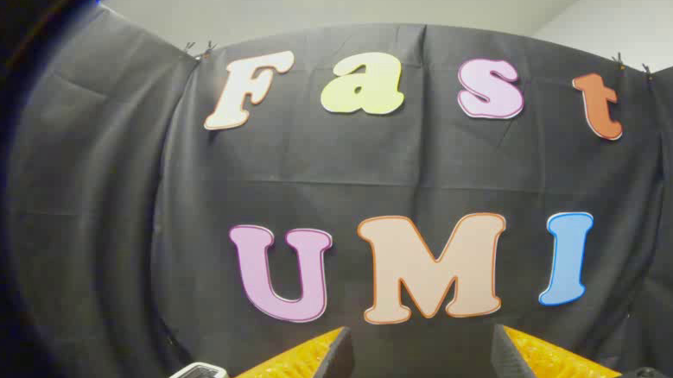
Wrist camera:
Prompt: How far are the surface at x=587, y=289 and the surface at x=249, y=117 from each other?
Response: Approx. 114 cm

Prompt: How far are the surface at x=438, y=166 and the surface at x=271, y=259 from each other?
Response: Approx. 50 cm

Prompt: How far are the surface at x=250, y=304 and the surface at x=236, y=207 from each other?
Response: Approx. 30 cm

